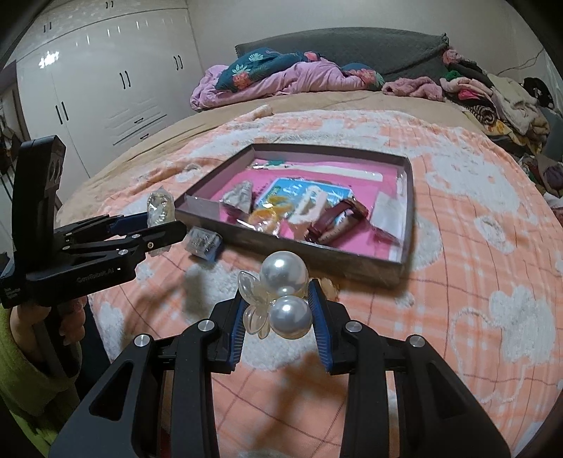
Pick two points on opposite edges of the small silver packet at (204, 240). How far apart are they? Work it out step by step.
Actual size ≈ 3.5 cm
Edges: (197, 257), (210, 230)
Apparent size = √((210 − 197)² + (257 − 230)²) = 30 px
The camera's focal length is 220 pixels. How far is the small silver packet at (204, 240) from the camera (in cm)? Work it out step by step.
Depth = focal length × actual size ÷ apparent size = 220 × 3.5 ÷ 30 = 25.7 cm
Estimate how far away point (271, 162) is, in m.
0.412
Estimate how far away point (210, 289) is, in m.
0.221
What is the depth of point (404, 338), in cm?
14.3
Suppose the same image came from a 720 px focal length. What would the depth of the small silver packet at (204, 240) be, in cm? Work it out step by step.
Depth = focal length × actual size ÷ apparent size = 720 × 3.5 ÷ 30 = 84.0 cm
